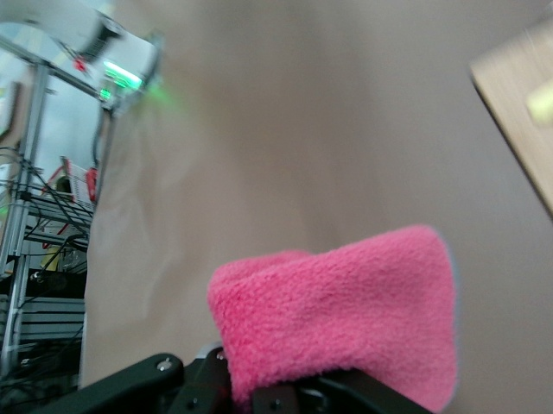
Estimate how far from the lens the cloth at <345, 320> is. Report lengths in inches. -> Its depth is about 4.6 inches.
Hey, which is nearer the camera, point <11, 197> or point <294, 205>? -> point <294, 205>
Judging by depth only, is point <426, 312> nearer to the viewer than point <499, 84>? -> yes
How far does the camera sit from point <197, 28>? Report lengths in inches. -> Roughly 31.9 inches.
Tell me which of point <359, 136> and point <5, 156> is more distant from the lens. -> Point <5, 156> is further.
